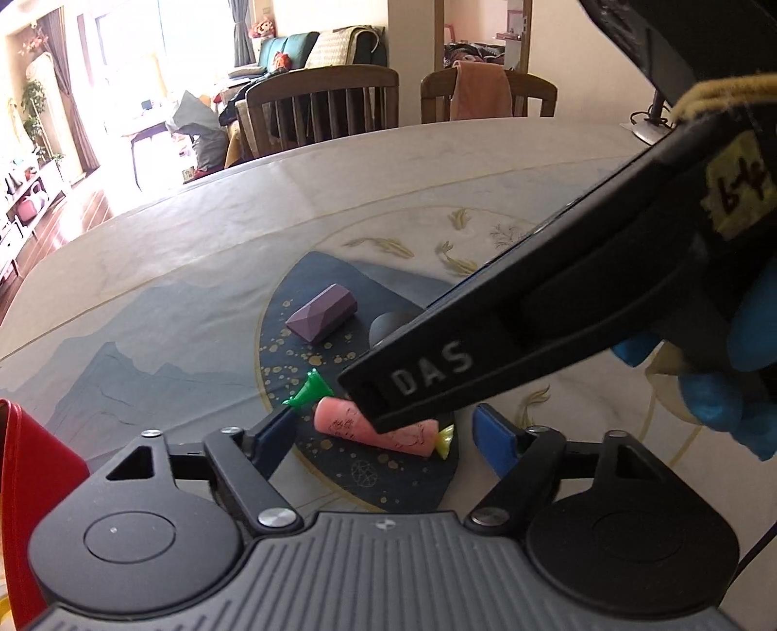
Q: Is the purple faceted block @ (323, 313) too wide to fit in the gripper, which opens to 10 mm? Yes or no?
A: Yes
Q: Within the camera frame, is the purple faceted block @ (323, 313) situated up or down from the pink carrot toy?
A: up
